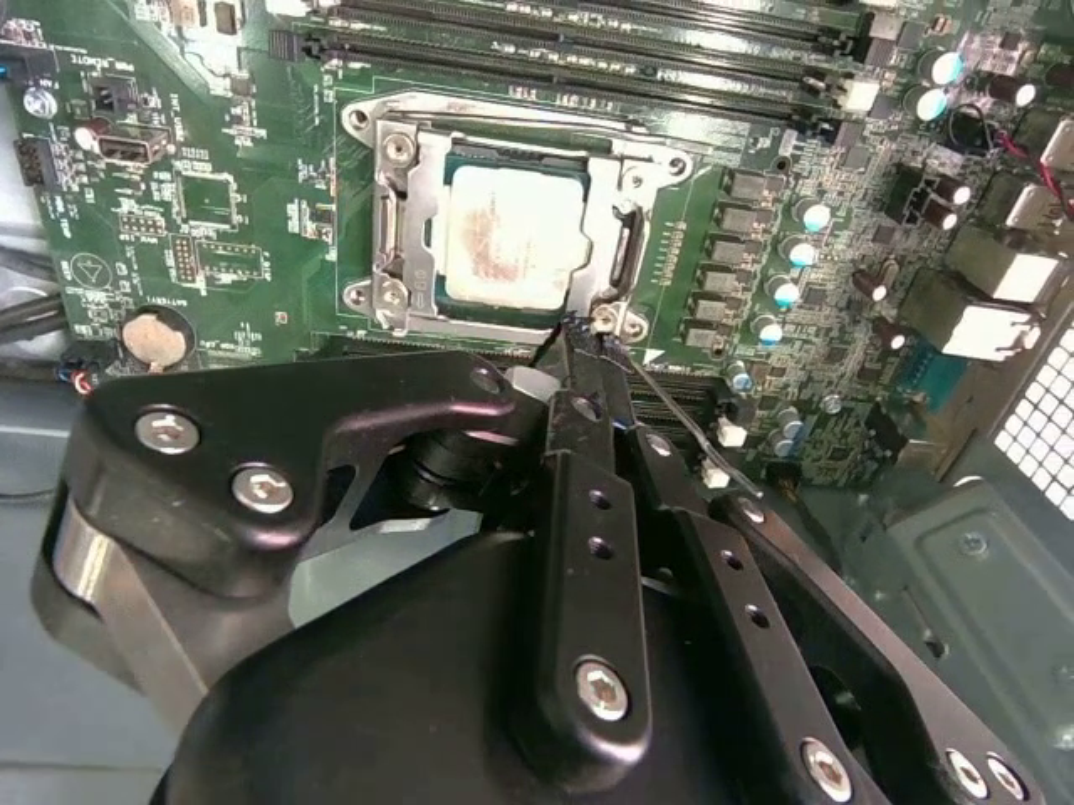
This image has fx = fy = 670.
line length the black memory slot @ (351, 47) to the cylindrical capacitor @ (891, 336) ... 7.5 in.
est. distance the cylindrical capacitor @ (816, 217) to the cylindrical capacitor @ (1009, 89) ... 2.3 in.
